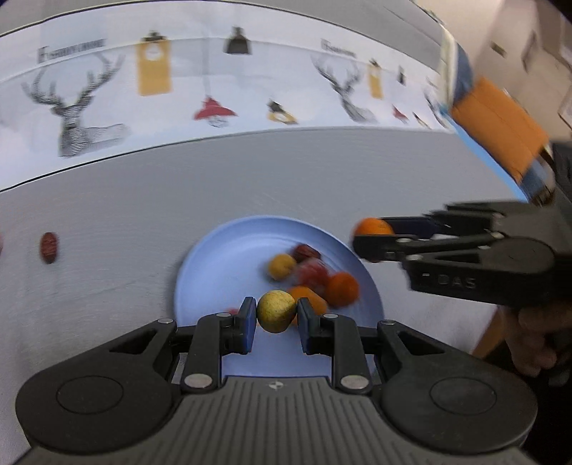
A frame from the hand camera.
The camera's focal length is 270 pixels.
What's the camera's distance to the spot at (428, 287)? approx. 12.3cm
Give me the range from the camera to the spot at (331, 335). approx. 9.6cm
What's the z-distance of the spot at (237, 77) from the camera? approx. 44.8cm
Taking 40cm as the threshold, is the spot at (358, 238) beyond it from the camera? no
